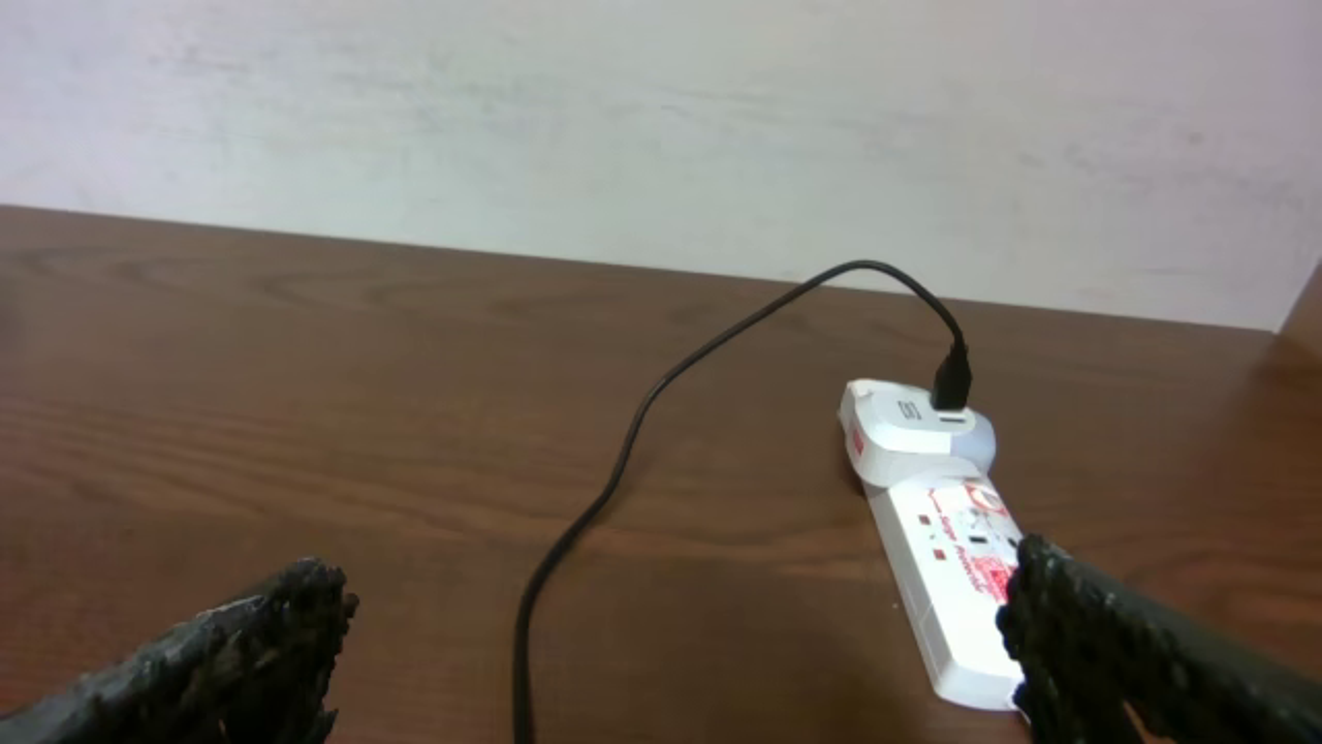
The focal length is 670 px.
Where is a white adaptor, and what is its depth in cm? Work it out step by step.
Pixel: (920, 447)
Edges: (899, 384), (1012, 693)
Apparent span = sqrt((1012 - 899)^2 + (693 - 384)^2) = 329 px
True span: about 15.1 cm
Depth = focal length * true span / apparent span = 670 * 15.1 / 329 = 30.8 cm
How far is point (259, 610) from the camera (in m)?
0.080
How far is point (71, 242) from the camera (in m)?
0.563
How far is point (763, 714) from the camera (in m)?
0.254
